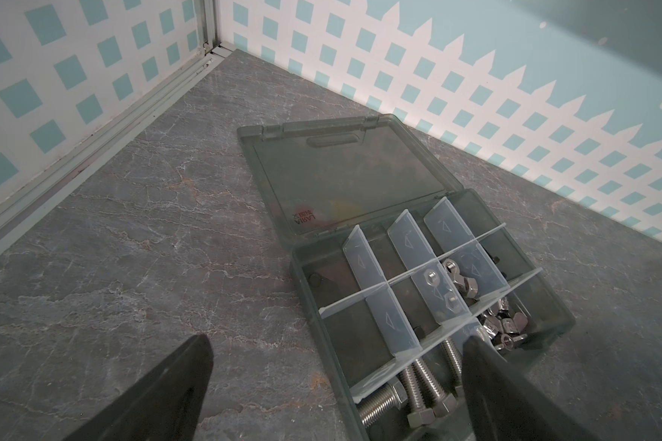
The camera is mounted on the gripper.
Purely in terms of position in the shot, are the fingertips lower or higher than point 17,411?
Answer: Higher.
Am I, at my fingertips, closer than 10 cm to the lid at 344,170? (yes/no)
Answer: No.
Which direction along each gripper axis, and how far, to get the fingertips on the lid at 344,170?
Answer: Right 2.2 cm, down 4.1 cm, forward 31.5 cm.
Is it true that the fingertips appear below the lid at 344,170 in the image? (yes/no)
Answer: Yes.
